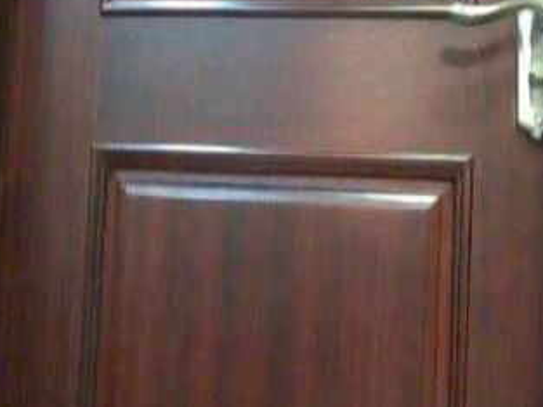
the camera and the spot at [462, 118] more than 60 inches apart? No.
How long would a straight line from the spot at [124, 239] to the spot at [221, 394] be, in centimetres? Around 17.8 centimetres.
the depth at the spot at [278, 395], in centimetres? Around 62.4 centimetres.
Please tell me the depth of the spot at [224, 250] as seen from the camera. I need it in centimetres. Around 65.3 centimetres.
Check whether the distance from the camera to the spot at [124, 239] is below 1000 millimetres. Yes.
